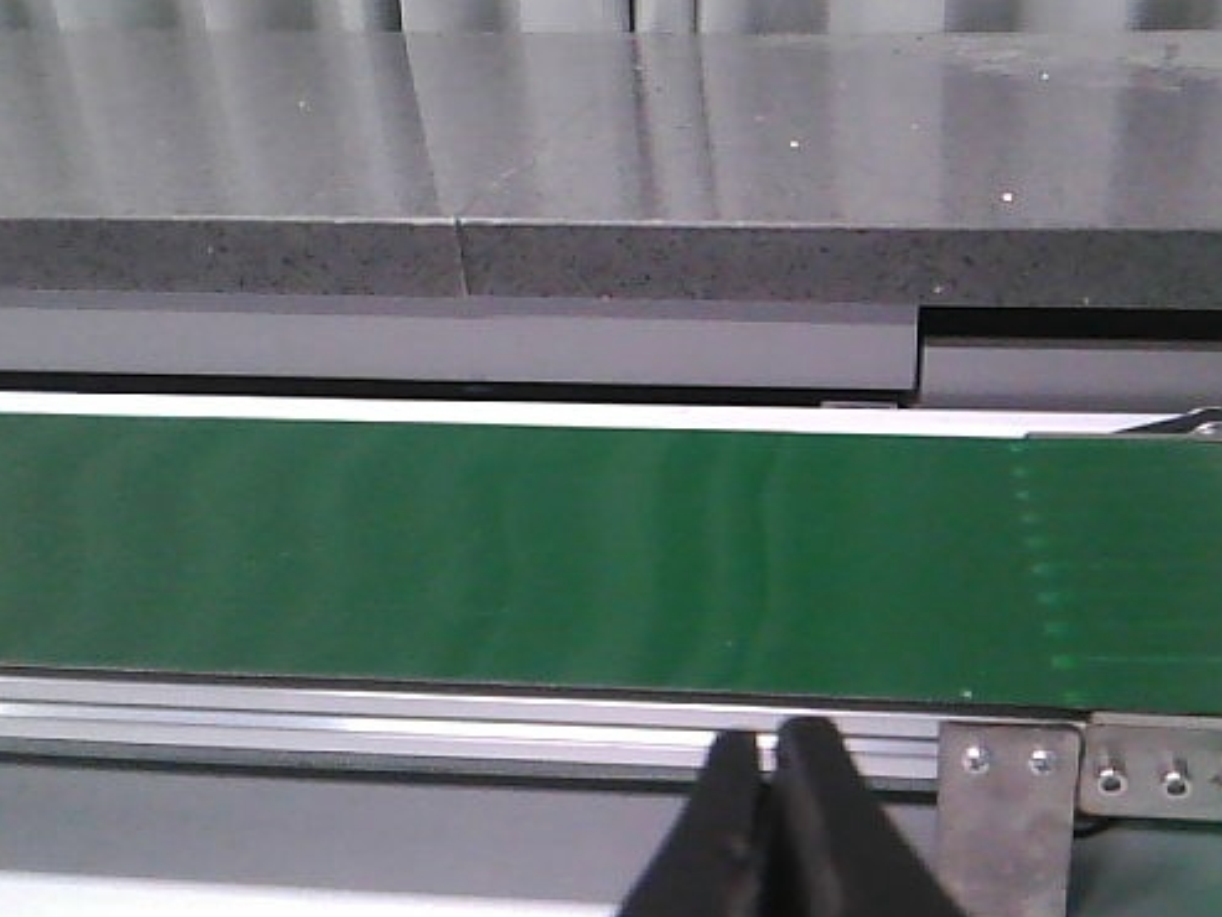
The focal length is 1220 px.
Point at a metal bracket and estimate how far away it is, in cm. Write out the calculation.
Pixel: (1007, 824)
Endpoints: (937, 825), (1071, 833)
Size in the image = sqrt((1071 - 937)^2 + (833 - 825)^2) = 134 px
Physical size ≈ 3.3 cm
Distance = focal length * physical size / size in the image = 1220 * 3.3 / 134 = 30.0 cm
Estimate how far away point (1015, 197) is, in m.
0.599
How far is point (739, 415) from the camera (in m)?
0.615
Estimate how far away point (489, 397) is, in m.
0.639
